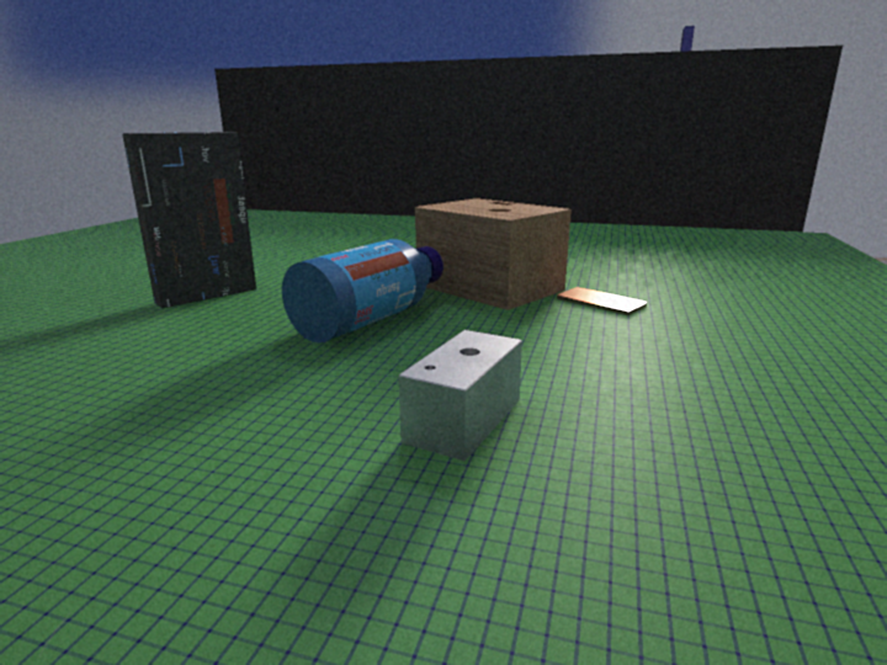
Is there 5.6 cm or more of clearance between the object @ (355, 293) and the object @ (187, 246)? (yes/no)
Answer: Yes.
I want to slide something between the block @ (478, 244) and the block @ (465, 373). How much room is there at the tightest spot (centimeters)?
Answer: 14.2 cm.
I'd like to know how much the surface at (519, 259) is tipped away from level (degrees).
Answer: 90 deg.
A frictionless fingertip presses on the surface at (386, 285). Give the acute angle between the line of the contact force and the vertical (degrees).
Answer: 78 deg.
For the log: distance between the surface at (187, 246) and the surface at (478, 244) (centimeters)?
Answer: 22.9 cm.
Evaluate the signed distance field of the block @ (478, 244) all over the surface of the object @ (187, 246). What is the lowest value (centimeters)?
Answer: 14.0 cm.
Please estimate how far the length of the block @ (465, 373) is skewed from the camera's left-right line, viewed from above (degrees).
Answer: 62 deg.
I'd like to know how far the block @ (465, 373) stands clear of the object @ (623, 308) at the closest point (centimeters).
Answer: 16.8 cm.
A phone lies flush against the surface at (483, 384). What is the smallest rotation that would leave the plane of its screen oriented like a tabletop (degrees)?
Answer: 89 deg.
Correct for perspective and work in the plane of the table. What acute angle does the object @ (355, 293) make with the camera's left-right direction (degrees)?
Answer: 55 deg.
